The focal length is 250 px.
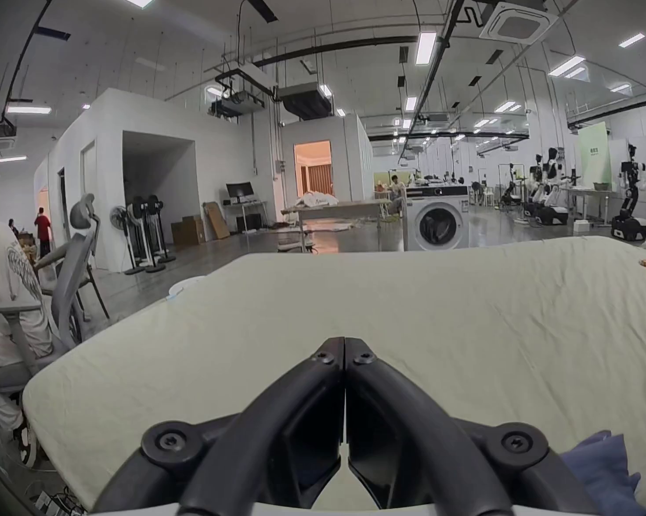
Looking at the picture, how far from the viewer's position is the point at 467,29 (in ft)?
12.252

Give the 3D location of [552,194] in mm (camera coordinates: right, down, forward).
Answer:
(4424, -1114, 3310)

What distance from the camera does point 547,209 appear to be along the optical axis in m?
3.315

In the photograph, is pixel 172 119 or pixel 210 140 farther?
pixel 210 140

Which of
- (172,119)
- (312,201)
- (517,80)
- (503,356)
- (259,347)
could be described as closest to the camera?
(503,356)

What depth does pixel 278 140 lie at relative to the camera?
661.2 cm

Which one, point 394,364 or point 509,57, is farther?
point 509,57

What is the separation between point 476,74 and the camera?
6109 millimetres

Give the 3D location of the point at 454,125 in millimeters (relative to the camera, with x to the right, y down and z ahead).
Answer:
(4537, -4575, 6980)

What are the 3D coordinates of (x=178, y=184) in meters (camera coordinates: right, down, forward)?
(-3.366, -1.605, 4.972)

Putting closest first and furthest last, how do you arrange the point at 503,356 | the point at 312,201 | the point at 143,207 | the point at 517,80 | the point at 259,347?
the point at 503,356 < the point at 259,347 < the point at 312,201 < the point at 143,207 < the point at 517,80

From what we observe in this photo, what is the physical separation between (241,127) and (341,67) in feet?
12.972

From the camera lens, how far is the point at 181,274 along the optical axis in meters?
2.996

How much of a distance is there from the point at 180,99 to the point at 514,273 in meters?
9.689

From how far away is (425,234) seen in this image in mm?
2143

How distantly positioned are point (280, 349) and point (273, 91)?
6.956 meters

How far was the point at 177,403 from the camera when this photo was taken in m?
0.301

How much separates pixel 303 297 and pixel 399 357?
1.126 feet

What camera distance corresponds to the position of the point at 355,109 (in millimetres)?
8395

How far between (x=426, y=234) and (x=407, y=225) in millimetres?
220

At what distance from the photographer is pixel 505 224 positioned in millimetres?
4092

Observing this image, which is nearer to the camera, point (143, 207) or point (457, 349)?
point (457, 349)

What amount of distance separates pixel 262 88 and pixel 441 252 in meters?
5.985
